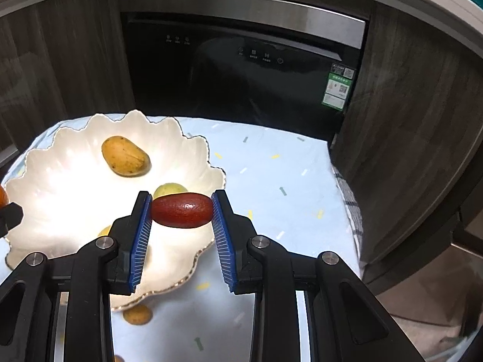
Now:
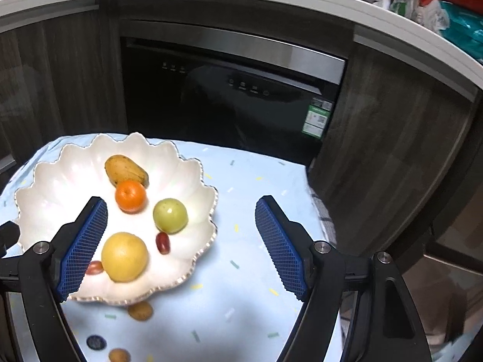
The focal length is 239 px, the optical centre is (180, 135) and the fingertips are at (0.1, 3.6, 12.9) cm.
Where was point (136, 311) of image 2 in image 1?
[131, 315]
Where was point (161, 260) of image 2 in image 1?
[160, 256]
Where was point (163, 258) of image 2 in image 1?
[163, 253]
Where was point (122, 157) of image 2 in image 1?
[119, 138]
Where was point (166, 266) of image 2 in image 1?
[165, 263]
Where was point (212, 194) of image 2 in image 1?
[220, 177]
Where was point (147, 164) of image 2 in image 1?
[147, 145]
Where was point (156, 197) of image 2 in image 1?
[157, 181]
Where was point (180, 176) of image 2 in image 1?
[184, 157]
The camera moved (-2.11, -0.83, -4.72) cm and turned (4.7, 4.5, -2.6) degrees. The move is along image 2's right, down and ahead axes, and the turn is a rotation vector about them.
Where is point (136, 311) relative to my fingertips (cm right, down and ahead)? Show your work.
In image 1: (131, 315)
Lens distortion: too large to triangulate
Estimated depth ≈ 20.8 cm
Right of the camera ≈ -4.9 cm
Down from the camera ≈ 19.5 cm
Offset = (right, down, depth) - fingertips = (-4.9, 19.5, 20.8) - (0.1, 3.6, 12.9) = (-5.0, 15.9, 7.9) cm
If I closed now, would that point be between the fingertips? no
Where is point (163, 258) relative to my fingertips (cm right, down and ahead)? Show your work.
In image 1: (163, 253)
Lens distortion: noticeable, but triangulation still works here
Without the rotation = (163, 253) rotated by (-4.7, -4.5, 2.6) degrees = (137, 278)
Parallax in x = 137 - 163 = -26 px
Pixels from centre = 137 - 180 = -43 px
Depth = (focal length * move right - pixels from centre * move ahead) / parallax = (239 * (-2.11) - (-43) * (-4.72)) / (-26) = (-504.29 - 202.96) / (-26) = -707.25 / (-26) = 27.2 cm
Right of the camera ≈ -2.2 cm
Down from the camera ≈ 15.5 cm
Offset = (right, down, depth) - fingertips = (-2.2, 15.5, 27.2) - (0.1, 3.6, 12.9) = (-2.3, 11.9, 14.3) cm
If I closed now, would that point be between the fingertips? no
